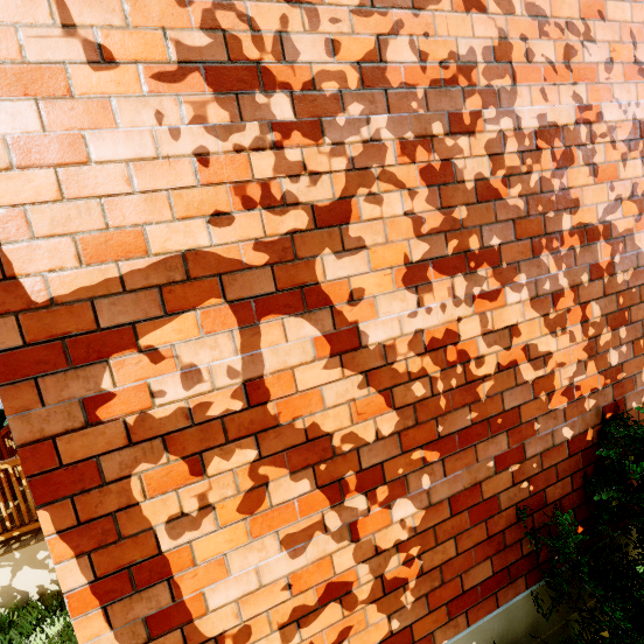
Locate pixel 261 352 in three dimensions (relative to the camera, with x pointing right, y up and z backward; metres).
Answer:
(-0.28, -0.14, -1.72)

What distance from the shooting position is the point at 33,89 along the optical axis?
1315 millimetres

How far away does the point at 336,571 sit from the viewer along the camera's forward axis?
195 centimetres

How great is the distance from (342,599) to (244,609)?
1.72 ft

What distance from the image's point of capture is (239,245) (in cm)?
164

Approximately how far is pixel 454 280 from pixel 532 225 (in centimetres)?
67

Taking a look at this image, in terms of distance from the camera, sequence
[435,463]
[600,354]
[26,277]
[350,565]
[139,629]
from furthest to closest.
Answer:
[600,354], [435,463], [350,565], [139,629], [26,277]

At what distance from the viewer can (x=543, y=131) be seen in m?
2.30

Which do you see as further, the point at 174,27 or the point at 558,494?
the point at 558,494

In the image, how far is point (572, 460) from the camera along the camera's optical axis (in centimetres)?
260

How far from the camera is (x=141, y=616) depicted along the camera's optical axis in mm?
1591

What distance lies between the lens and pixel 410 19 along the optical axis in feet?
6.22

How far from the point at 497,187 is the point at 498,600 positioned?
255 cm

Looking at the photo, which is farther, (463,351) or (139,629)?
(463,351)

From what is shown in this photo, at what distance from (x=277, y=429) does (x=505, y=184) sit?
1887 millimetres

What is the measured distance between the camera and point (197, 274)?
1.58 meters

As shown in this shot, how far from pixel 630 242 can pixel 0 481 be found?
7178mm

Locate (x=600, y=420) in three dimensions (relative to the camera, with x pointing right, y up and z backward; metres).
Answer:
(1.93, -0.69, -2.69)

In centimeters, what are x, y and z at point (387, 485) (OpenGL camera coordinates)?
(35, -88, -204)

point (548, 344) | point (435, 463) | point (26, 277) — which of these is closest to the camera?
point (26, 277)

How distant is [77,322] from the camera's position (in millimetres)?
1421

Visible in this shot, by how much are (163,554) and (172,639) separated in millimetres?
402

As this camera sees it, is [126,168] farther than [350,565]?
No
